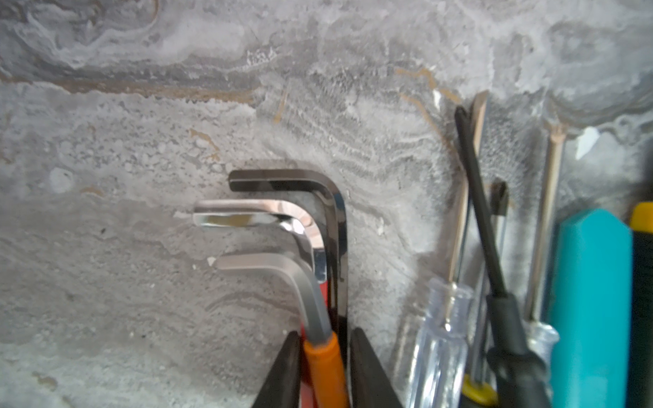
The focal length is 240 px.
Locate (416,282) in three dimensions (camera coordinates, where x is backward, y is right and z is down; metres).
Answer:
(-0.099, 0.037, 0.030)

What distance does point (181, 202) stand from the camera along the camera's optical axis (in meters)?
0.10

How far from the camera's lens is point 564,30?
96 mm

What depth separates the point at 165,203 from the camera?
0.10m

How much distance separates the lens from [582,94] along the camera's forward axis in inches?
3.81

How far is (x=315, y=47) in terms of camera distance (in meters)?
0.10

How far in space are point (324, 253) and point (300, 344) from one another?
0.108 ft

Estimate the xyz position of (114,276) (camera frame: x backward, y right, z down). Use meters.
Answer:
(-0.101, -0.090, 0.029)

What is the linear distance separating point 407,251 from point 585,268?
66 mm

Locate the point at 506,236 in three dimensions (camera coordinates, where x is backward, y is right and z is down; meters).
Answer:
(-0.099, 0.074, 0.013)

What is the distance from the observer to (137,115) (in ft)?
0.33

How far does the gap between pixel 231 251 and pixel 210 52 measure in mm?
77

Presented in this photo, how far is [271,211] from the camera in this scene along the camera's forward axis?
0.311 feet

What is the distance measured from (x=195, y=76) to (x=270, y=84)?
3.1cm

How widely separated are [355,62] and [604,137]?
0.341 ft

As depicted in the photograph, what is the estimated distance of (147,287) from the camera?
3.97 inches

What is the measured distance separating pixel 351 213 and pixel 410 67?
2.36 inches

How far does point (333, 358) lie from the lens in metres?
0.08
